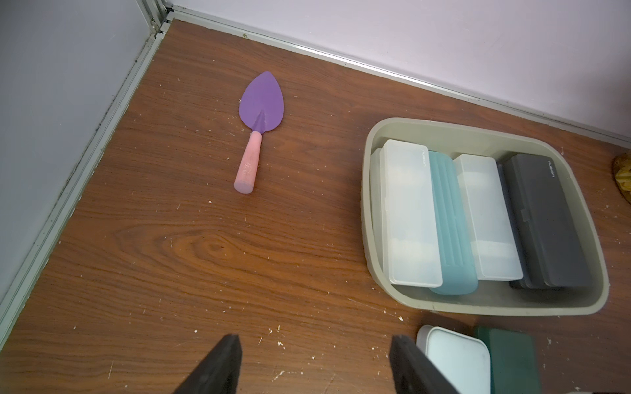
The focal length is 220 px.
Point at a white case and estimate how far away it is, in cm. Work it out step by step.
Location: (496, 257)
Edges: (474, 155), (501, 280)
Apparent size = sqrt((501 - 474)^2 + (280 - 155)^2) = 128 px
Physical size ≈ 19.6 cm
Distance = focal length * physical size / apparent size = 220 * 19.6 / 128 = 33.7 cm
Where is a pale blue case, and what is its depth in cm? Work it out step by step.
Location: (458, 274)
Edges: (452, 161), (454, 295)
Apparent size = sqrt((454 - 452)^2 + (295 - 161)^2) = 134 px
Physical size ≈ 20.6 cm
Distance = focal length * physical size / apparent size = 220 * 20.6 / 134 = 33.8 cm
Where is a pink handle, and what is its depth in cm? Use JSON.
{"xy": [244, 182], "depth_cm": 30.5}
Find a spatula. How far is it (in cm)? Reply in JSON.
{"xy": [261, 107], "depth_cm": 38.4}
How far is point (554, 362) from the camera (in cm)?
33.1
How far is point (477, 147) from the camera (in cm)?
38.5
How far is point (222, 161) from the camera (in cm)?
34.8
